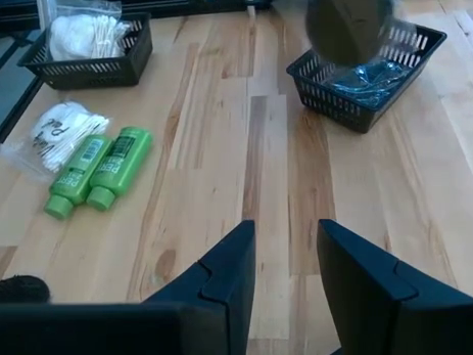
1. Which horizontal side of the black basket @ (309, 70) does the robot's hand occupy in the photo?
Left
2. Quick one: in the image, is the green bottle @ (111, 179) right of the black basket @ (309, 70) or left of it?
Left
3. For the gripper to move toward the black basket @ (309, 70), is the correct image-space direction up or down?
Up
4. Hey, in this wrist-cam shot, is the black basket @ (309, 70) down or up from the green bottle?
Up
